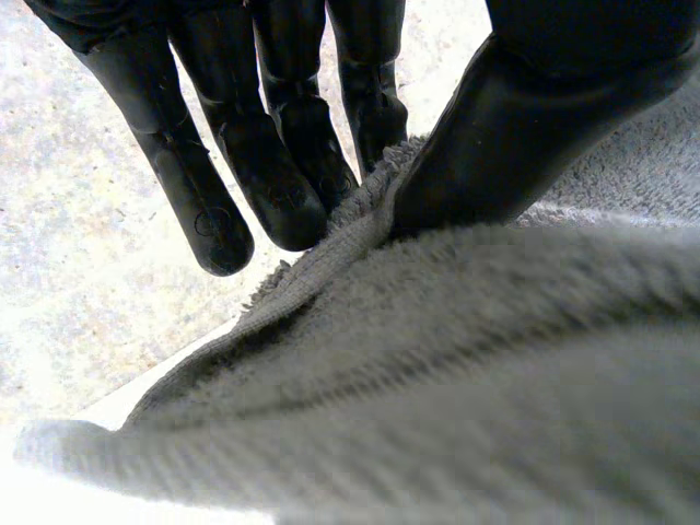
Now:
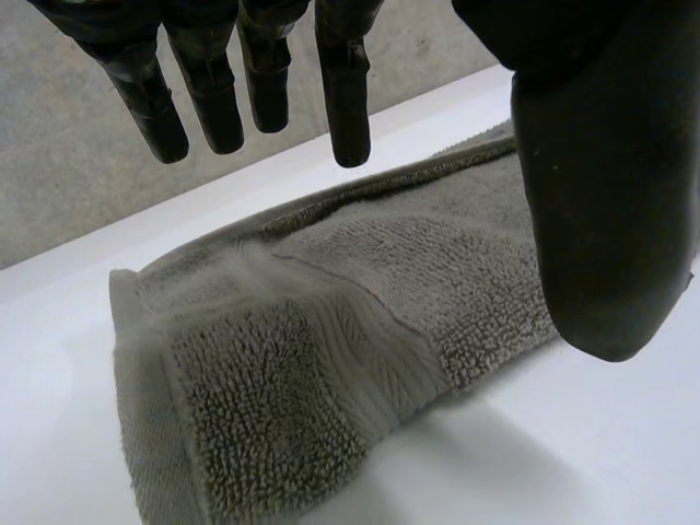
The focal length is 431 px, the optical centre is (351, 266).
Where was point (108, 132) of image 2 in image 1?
[149, 265]
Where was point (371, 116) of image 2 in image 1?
hidden
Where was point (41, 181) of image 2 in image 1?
[77, 330]
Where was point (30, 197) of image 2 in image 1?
[65, 350]
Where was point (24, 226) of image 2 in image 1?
[58, 386]
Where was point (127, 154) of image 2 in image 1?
[170, 286]
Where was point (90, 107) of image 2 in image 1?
[129, 242]
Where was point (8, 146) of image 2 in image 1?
[42, 297]
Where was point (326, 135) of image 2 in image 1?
hidden
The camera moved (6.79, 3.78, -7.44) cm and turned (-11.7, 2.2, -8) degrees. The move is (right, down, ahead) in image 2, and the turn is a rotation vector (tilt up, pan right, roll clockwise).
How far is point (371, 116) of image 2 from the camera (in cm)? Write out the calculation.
Match in image 1: hidden, so can't triangulate
Depth by eye ≈ 67.0 cm
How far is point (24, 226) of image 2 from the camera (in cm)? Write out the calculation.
Match in image 1: (58, 386)
Lens distortion: small
Without the rotation = (58, 386) rotated by (11.7, -2.2, 8) degrees = (33, 255)
Disparity in y = 255 - 226 = 29 px
Pixels from centre = 255 - 266 = -11 px
Depth = (focal length × move down - pixels from centre × move ahead) / disparity = (431 × 3.78 - (-11) × (-7.44)) / 29 = (1629.18 - 81.84) / 29 = 1547.34 / 29 = 53.4 cm
